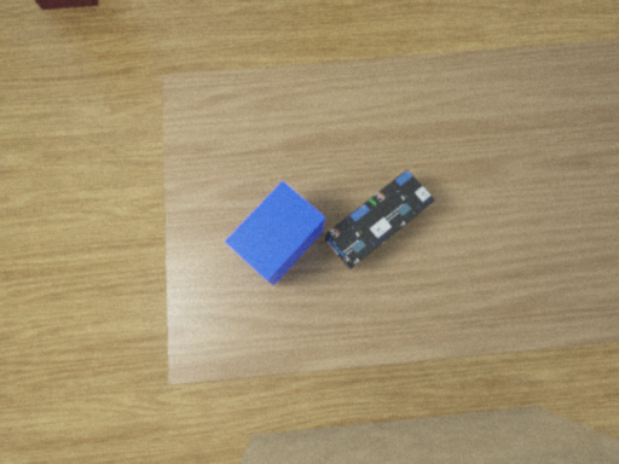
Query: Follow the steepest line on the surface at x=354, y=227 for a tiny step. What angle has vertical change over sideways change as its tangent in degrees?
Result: 0°.
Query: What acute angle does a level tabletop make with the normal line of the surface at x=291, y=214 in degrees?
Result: 90°.
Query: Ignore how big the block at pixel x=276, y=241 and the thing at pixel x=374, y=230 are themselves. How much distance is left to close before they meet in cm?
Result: 1 cm.
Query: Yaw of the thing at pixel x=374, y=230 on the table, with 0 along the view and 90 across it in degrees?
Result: 49°.
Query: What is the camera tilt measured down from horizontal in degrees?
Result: 79°.
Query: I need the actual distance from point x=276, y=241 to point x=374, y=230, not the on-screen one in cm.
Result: 15 cm.
